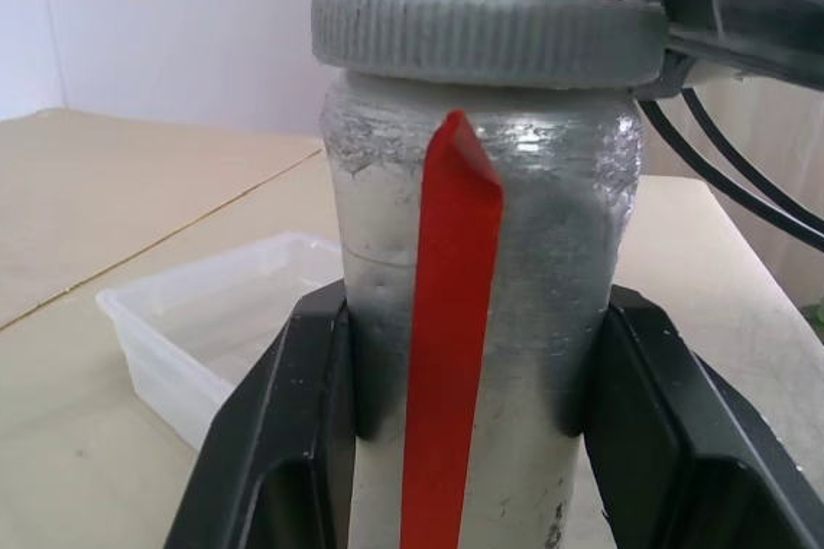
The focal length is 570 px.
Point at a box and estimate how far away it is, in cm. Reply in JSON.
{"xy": [211, 330], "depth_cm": 26.6}
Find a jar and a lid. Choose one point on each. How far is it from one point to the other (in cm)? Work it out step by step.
Jar: pixel (479, 350), depth ≈ 7.0 cm
Lid: pixel (485, 35), depth ≈ 6.1 cm
Gap in the image plane ≈ 3.5 cm
Depth gap = 7.0 - 6.1 = 0.9 cm
Straight-line distance = √(gap in the image plane² + depth gap²) = √(3.5² + 0.9²) = 3.6 cm
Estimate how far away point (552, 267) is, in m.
0.07
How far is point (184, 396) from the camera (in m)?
0.20
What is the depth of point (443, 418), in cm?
7.4
